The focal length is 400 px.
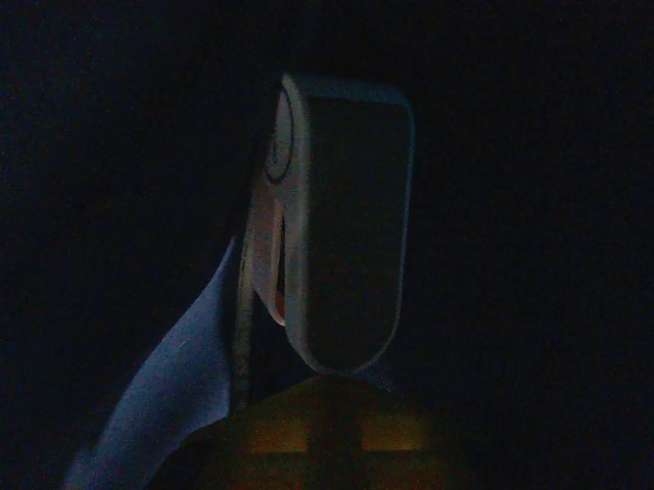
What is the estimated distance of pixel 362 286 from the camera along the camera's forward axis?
0.335 ft

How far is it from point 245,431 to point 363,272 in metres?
0.048

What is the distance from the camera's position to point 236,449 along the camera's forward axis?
0.202 ft

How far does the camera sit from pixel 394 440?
0.071 m

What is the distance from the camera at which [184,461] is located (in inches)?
2.28

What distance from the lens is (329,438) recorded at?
64 millimetres

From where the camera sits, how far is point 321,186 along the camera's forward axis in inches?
3.74

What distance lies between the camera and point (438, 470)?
0.189 ft

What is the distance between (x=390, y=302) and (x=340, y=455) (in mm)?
50

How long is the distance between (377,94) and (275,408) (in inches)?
2.88

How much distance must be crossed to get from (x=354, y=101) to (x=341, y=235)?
3.2 cm

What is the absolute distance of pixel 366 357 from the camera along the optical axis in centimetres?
10.6

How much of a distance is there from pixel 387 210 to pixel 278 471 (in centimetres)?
6.3

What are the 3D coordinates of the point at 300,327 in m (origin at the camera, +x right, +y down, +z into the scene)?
(-0.007, 0.020, 0.102)

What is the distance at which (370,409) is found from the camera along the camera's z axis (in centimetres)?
7.4

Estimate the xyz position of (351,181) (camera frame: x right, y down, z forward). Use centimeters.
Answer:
(0.5, -1.6, 9.6)

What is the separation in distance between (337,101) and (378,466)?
0.074m

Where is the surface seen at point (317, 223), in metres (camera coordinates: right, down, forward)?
(-0.003, -0.006, 0.097)
